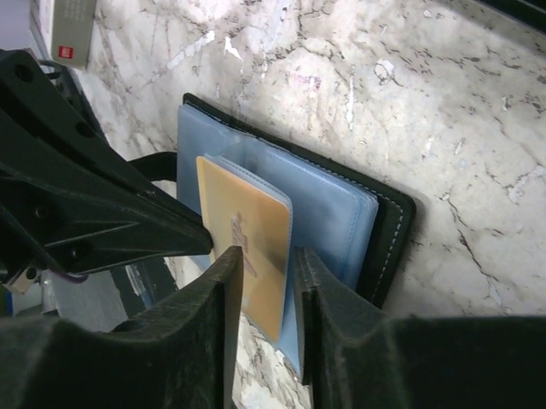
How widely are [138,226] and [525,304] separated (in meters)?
0.160

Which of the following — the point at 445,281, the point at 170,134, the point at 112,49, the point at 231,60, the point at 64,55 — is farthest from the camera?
the point at 64,55

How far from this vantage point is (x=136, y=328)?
0.070m

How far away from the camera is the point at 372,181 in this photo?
0.430 feet

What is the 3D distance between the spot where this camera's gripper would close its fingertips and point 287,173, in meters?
0.033

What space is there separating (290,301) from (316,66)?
3.99 inches

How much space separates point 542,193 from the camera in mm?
95

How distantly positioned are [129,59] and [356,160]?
0.245 meters

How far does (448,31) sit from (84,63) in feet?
1.285

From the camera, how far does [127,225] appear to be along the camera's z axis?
181mm

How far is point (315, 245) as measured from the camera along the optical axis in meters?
0.147

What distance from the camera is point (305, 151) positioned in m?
0.156

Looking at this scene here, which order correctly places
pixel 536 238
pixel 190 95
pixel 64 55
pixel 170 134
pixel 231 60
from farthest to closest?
1. pixel 64 55
2. pixel 170 134
3. pixel 190 95
4. pixel 231 60
5. pixel 536 238

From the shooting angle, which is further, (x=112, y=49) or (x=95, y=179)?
(x=112, y=49)

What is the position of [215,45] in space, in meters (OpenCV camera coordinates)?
(-0.032, -0.088, 0.206)

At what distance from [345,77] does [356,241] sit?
6.2 cm

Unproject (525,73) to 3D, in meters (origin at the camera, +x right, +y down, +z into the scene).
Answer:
(0.067, -0.035, 0.095)

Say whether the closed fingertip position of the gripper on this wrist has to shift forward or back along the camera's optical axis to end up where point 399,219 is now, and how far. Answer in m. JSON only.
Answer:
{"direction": "back", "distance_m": 0.027}

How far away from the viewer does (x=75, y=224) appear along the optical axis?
18.6cm

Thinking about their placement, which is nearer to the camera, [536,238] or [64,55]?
[536,238]

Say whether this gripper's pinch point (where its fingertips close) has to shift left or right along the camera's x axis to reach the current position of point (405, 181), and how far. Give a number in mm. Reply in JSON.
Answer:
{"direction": "right", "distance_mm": 47}

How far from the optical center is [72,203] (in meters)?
0.179

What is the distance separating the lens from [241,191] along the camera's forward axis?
0.495 ft

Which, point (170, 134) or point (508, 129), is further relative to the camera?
point (170, 134)

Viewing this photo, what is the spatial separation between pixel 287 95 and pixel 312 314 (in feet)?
0.373

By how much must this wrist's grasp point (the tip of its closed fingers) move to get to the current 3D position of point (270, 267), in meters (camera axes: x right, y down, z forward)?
(0.000, 0.008, 0.010)

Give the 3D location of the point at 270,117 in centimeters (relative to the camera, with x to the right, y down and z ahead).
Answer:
(-0.1, -4.2, 17.7)
